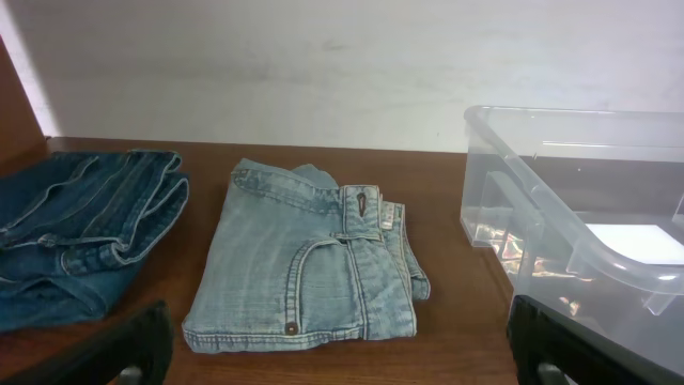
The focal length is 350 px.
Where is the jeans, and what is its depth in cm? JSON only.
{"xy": [314, 278], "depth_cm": 28.5}
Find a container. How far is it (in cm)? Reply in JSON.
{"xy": [583, 202], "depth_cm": 44.7}
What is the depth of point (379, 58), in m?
0.56
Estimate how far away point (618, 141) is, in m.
0.41
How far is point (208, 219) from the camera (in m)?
0.43
